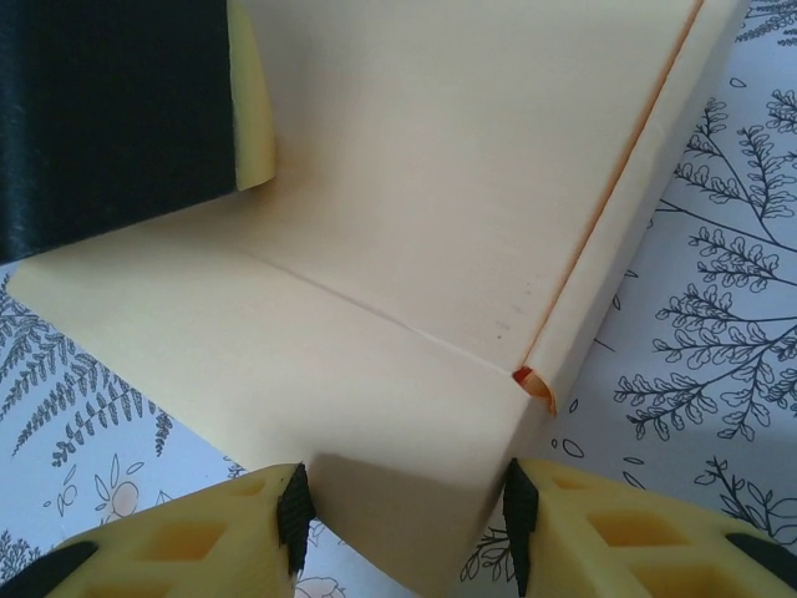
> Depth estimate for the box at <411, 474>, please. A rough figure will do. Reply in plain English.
It's 3 inches away.
